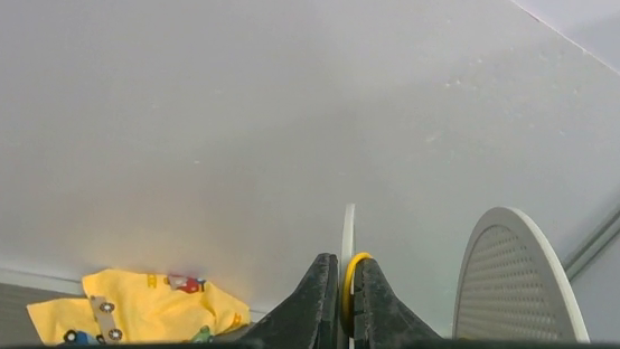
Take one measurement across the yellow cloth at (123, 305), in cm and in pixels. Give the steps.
Actual span ≈ 28.6 cm
Opposite edges: (27, 307), (245, 304)
Apparent span = √((245 - 27)² + (307 - 304)²) = 218 px
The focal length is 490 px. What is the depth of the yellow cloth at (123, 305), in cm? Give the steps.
Depth = focal length × actual span / apparent span = 490 × 28.6 / 218 = 64.3 cm
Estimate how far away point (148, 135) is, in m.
0.580
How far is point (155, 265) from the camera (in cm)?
70.1
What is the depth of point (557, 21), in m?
0.619
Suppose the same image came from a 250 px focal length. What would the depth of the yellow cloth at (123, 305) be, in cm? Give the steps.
Depth = focal length × actual span / apparent span = 250 × 28.6 / 218 = 32.8 cm
